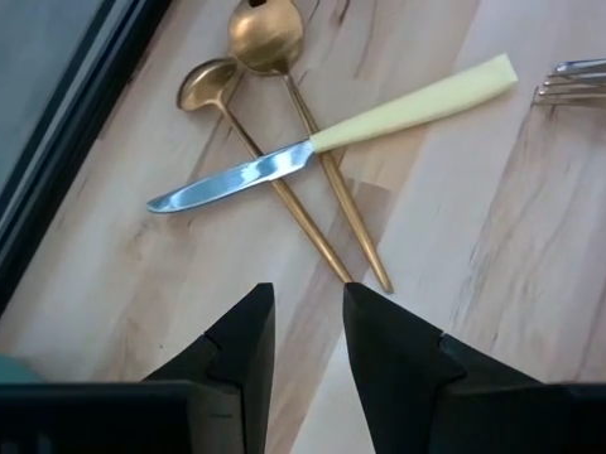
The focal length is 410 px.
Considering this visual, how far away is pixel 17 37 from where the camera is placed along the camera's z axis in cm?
179.2

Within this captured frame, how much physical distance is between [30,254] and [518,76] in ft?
1.100

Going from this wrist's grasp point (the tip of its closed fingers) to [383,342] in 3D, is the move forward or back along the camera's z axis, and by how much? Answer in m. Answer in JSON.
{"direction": "back", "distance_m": 0.031}

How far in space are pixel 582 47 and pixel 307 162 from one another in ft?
0.505

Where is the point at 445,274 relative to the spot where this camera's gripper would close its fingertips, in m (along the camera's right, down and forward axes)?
(0.068, 0.003, 0.098)

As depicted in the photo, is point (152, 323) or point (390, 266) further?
point (152, 323)

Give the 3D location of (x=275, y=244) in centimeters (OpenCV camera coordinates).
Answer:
(-1.6, 1.0, 23.7)

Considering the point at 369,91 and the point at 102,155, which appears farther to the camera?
the point at 102,155

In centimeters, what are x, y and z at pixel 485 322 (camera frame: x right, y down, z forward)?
(8.5, 4.5, 19.7)

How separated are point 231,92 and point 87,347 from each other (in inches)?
7.63

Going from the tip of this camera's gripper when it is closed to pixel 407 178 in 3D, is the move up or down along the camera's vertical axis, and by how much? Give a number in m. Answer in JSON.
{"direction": "up", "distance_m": 0.046}

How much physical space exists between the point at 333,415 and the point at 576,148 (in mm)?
177

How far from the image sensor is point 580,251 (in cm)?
19.6

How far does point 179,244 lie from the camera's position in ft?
0.834

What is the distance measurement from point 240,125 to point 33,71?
1914mm

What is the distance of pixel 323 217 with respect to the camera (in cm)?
23.4

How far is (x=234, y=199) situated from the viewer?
9.97 inches

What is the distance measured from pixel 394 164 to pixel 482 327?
95 mm

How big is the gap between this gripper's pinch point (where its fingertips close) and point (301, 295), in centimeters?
11.5

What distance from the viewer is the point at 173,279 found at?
0.813 feet

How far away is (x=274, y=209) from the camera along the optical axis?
24.4 cm

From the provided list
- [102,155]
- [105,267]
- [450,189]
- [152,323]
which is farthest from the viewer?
[102,155]

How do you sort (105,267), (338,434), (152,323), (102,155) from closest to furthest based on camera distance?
(338,434) → (152,323) → (105,267) → (102,155)

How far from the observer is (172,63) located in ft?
0.990

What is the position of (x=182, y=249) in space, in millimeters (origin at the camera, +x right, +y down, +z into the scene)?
(-76, 14, 253)

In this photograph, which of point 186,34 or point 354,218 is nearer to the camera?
point 354,218

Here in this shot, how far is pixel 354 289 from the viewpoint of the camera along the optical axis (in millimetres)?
104
